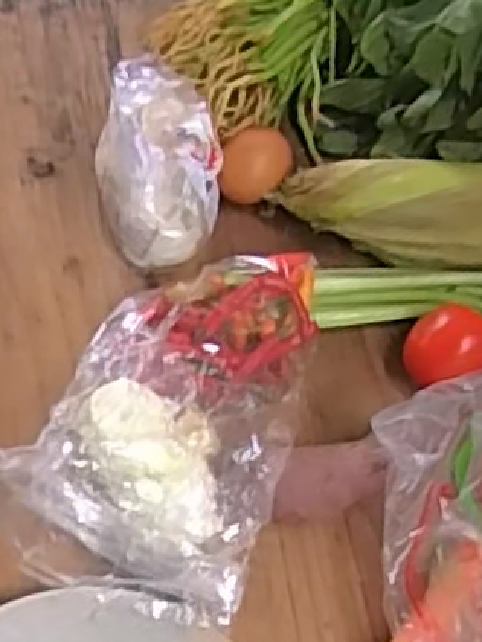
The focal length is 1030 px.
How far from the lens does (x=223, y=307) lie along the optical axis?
590 mm

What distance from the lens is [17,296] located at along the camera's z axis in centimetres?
63.3

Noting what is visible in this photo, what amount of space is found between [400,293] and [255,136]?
13.5 cm

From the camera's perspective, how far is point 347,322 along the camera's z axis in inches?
24.74

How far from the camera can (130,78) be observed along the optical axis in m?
0.55

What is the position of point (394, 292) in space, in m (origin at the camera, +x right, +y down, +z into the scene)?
(0.094, -0.018, 0.627)

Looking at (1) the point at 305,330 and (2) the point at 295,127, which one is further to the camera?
(2) the point at 295,127

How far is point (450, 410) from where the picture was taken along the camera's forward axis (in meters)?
0.56

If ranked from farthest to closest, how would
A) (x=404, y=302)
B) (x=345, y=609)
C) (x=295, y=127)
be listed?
1. (x=295, y=127)
2. (x=404, y=302)
3. (x=345, y=609)

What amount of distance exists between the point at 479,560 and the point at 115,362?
0.733ft

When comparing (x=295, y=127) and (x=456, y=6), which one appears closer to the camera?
(x=456, y=6)

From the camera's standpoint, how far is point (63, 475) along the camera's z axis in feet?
1.72

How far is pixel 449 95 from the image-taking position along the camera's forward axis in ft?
2.05

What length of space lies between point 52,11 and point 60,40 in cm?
2.6

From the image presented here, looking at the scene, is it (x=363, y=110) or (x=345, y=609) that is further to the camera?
(x=363, y=110)

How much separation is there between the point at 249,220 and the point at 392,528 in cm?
23.1

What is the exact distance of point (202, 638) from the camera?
0.54 meters

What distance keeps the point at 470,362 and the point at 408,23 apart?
221 mm

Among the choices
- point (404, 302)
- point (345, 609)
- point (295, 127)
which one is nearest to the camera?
point (345, 609)

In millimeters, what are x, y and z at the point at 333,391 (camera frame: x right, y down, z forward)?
(56, 43, 626)

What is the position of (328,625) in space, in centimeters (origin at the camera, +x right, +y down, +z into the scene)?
(4.8, 16.5, 56.3)

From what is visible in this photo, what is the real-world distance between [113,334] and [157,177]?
9.5 centimetres

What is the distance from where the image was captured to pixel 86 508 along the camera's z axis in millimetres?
527
